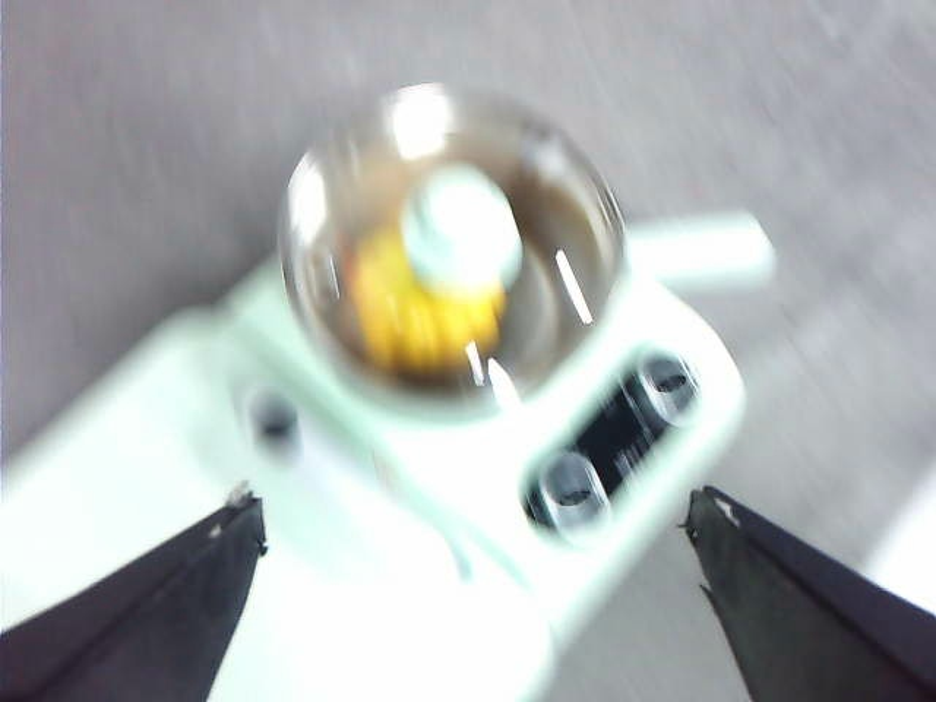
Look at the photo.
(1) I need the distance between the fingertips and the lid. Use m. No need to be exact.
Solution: 0.16 m.
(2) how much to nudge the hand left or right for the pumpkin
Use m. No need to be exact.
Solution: Left 0.03 m.
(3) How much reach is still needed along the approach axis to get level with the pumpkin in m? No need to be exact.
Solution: 0.19 m.
